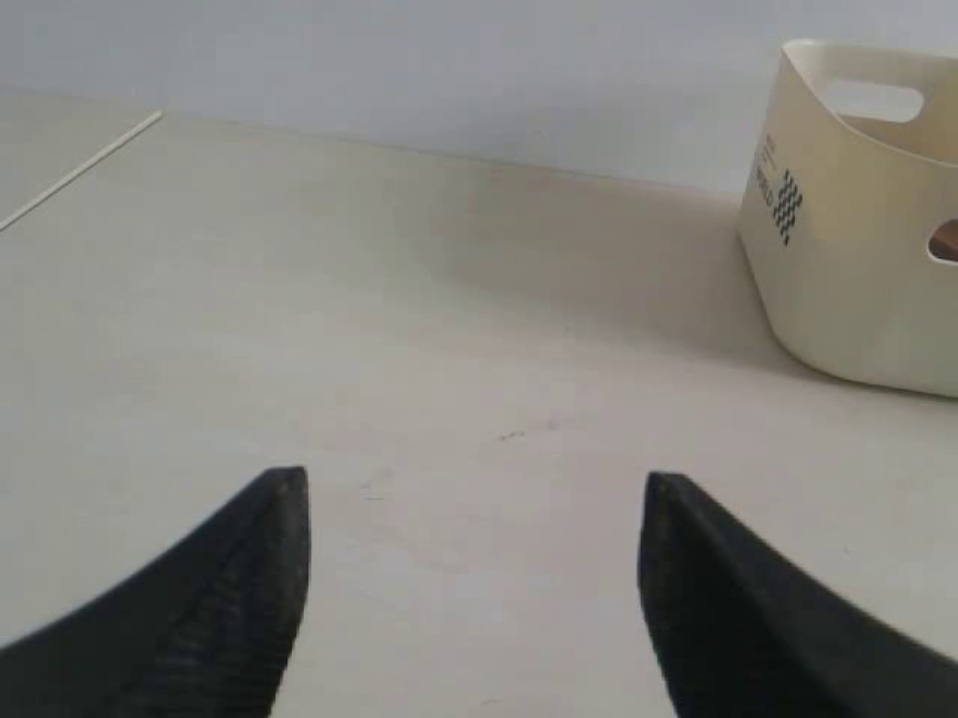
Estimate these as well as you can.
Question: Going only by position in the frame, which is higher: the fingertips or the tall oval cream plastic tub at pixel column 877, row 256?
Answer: the tall oval cream plastic tub at pixel column 877, row 256

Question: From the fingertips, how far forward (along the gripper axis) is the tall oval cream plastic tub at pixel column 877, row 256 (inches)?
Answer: 11.0 inches

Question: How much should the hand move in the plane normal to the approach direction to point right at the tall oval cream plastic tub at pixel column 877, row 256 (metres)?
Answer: right by 0.210 metres; down by 0.031 metres

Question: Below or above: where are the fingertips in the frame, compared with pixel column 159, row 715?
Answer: above

